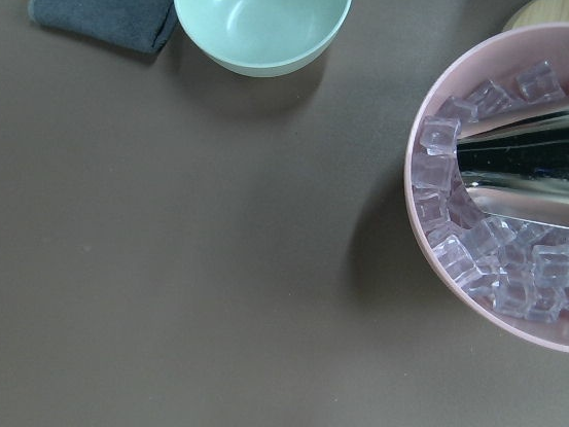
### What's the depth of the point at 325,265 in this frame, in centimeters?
About 37.0 cm from the camera.

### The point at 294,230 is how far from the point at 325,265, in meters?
It's about 0.037 m.

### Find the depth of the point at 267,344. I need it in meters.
That's 0.361 m.

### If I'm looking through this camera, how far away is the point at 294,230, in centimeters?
That's 37.6 cm.

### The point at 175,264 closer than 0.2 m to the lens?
No.

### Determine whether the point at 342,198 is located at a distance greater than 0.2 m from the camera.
Yes.

